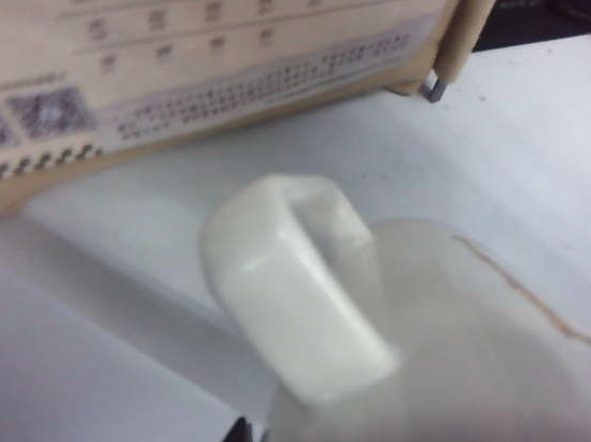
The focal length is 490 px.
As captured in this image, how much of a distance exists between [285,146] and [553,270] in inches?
5.24

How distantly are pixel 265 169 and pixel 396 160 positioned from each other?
0.057m

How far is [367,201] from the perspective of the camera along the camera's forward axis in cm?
20.4

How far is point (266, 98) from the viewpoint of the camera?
167 millimetres

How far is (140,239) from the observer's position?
18.5cm

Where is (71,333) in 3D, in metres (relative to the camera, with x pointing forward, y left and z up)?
(0.177, 0.079, -0.040)

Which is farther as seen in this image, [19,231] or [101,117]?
[19,231]

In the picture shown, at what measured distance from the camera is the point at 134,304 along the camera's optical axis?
182mm

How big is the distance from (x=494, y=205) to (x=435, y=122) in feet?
0.150

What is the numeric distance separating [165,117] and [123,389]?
3.88 inches

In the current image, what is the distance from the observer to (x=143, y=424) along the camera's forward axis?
179 millimetres

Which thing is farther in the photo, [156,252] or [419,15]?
[156,252]

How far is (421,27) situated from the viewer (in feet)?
0.528

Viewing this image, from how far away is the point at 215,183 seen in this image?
193mm

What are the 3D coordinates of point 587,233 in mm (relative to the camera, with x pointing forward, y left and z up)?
(222, -135, -6)

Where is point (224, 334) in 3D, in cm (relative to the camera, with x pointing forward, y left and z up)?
(18.7, 2.7, -4.4)

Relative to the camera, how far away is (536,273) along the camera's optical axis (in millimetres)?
215

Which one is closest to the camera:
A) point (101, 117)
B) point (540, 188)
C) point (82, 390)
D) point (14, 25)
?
point (14, 25)

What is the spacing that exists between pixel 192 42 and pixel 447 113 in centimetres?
12.4

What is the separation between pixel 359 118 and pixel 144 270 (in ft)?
0.346

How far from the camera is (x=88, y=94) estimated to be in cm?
13.8

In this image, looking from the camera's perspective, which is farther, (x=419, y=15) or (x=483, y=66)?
(x=483, y=66)

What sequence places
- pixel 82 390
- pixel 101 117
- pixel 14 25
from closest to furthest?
1. pixel 14 25
2. pixel 101 117
3. pixel 82 390
